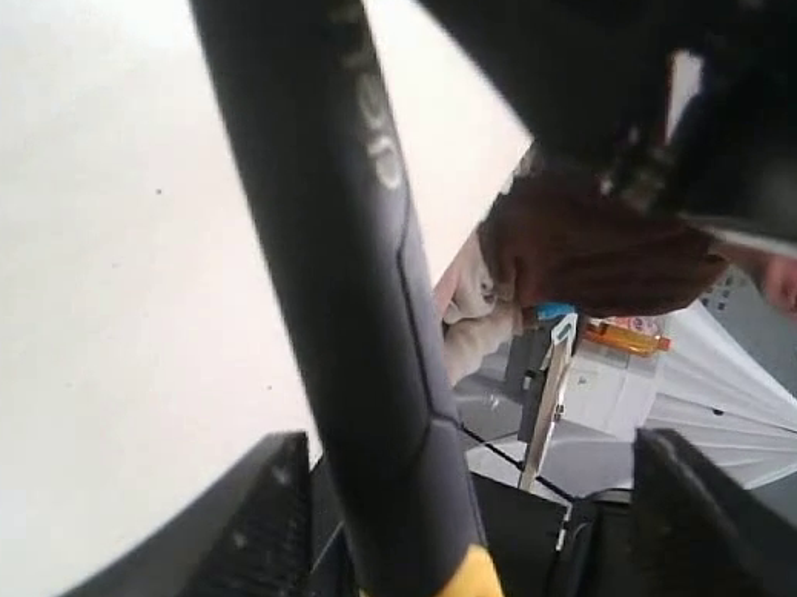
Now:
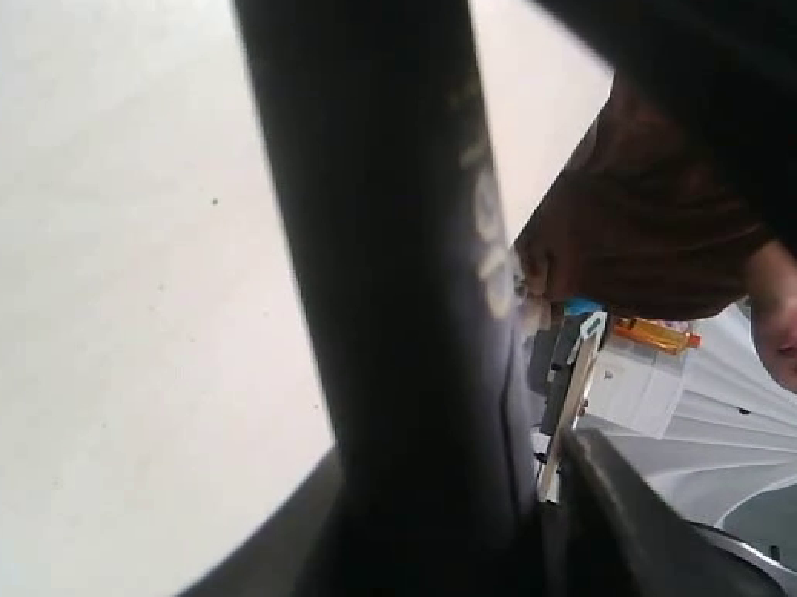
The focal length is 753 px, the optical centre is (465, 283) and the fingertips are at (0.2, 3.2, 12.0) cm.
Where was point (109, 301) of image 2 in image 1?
[62, 276]
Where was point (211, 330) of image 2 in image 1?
[160, 307]
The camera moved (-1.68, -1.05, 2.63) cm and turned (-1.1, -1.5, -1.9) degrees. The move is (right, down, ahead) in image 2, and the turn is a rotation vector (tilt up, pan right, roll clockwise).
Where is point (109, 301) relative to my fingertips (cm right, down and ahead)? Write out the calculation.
Match in image 1: (62, 276)
Lens distortion: small
With the camera's turn undone = (62, 276) rotated by (1.1, 1.5, 1.9) degrees = (87, 249)
Shift in y = 249 − 301 = -52 px
Pixels from centre = 249 − 283 = -34 px
Depth = (focal length × move down − pixels from centre × move ahead) ÷ shift = (753 × (-1.05) − (-34) × 2.63) ÷ (-52) = (-790.65 − (-89.42)) ÷ (-52) = -701.23 ÷ (-52) = 13.5 cm
Right of the camera = (x − centre x) × depth ÷ focal length = (109 − 465) × 13.5 ÷ 753 = -6.4 cm
Down from the camera = (y − centre y) × depth ÷ focal length = (301 − 283) × 13.5 ÷ 753 = 0.3 cm
From the fingertips = (right, down, depth) − fingertips = (-6.4, 0.3, 13.5) − (0.2, 3.2, 12.0) = (-6.6, -2.9, 1.5) cm
Between the fingers? no
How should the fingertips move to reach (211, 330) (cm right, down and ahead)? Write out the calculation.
Match in image 1: (160, 307)
Lens distortion: small
With the camera's turn undone = (160, 307) rotated by (1.1, 1.5, 1.9) degrees = (182, 283)
Shift in y = 283 − 330 = -47 px
Pixels from centre = 283 − 283 = 0 px
Depth = (focal length × move down − pixels from centre × move ahead) ÷ shift = (753 × (-1.05) − 0 × 2.63) ÷ (-47) = (-790.65 − 0) ÷ (-47) = -790.65 ÷ (-47) = 16.8 cm
Right of the camera = (x − centre x) × depth ÷ focal length = (211 − 465) × 16.8 ÷ 753 = -5.7 cm
Down from the camera = (y − centre y) × depth ÷ focal length = (330 − 283) × 16.8 ÷ 753 = 1.0 cm
From the fingertips = (right, down, depth) − fingertips = (-5.7, 1.0, 16.8) − (0.2, 3.2, 12.0) = (-5.9, -2.2, 4.8) cm
Between the fingers? no
